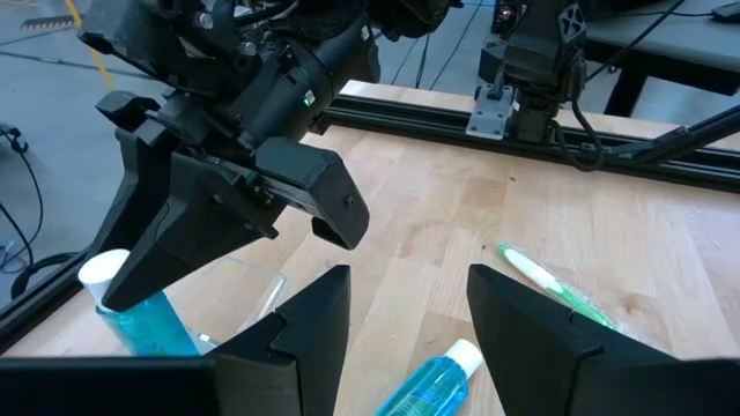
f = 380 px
I wonder which is closer to the gripper fingertips, the teal bottle at <433, 393> or the green toothbrush at <533, 270>. Tell me briefly.
The teal bottle.

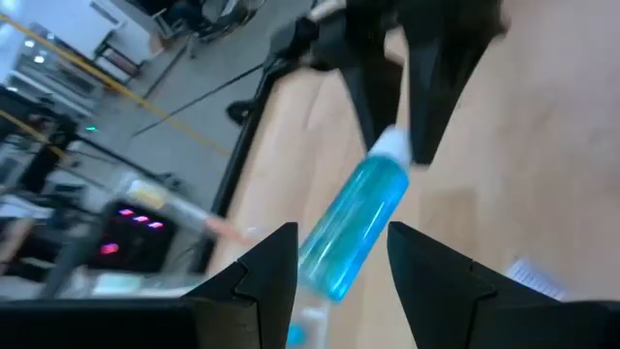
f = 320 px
I wonder which is closer to the gripper fingertips, the blue-green bottle at <336, 246> or the white cap at <390, 146>. Tell me briefly.
The blue-green bottle.

